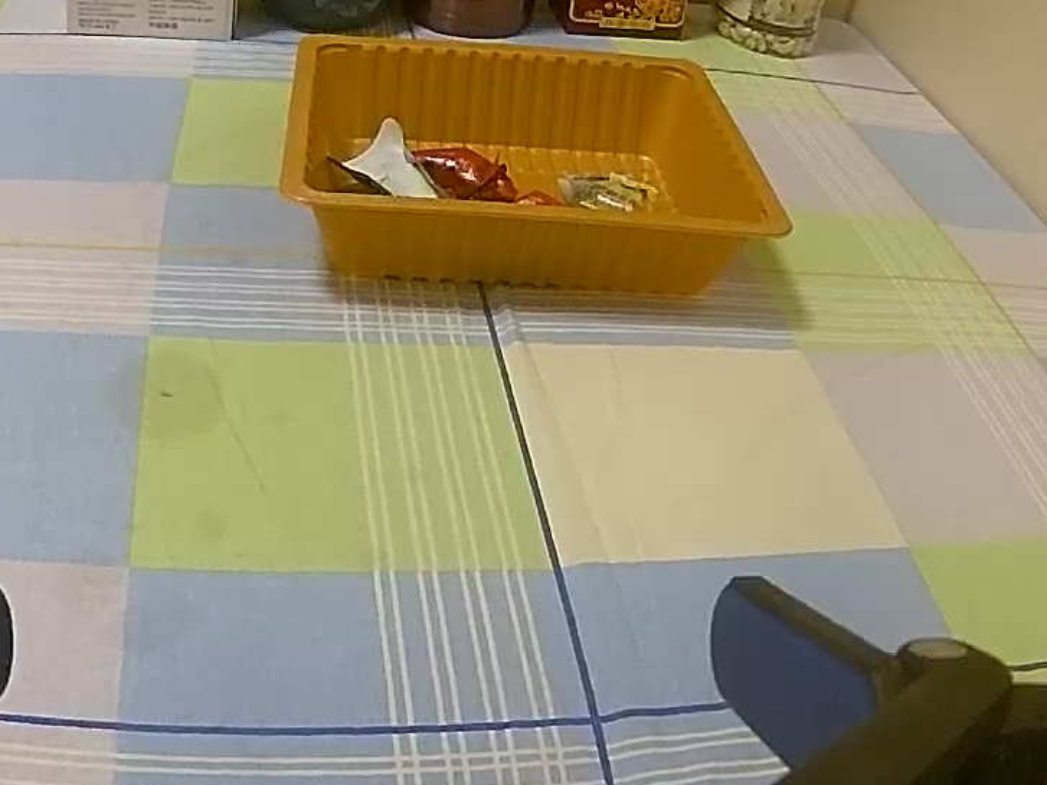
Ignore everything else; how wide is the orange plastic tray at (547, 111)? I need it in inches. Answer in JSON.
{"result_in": 10.8}
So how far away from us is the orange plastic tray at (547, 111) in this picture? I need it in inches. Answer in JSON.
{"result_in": 27.9}
